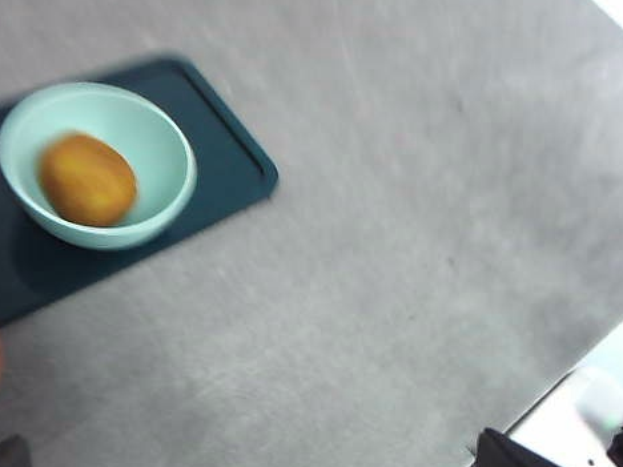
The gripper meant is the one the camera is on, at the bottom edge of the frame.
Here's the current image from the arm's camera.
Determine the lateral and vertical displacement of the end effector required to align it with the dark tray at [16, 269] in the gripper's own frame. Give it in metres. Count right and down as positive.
[-0.160, 0.048]
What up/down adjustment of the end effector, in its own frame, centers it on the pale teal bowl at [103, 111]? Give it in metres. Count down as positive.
-0.049
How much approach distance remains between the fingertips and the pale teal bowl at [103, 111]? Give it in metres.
0.349
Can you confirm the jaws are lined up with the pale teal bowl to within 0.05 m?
No.
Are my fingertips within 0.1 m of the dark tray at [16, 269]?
No.
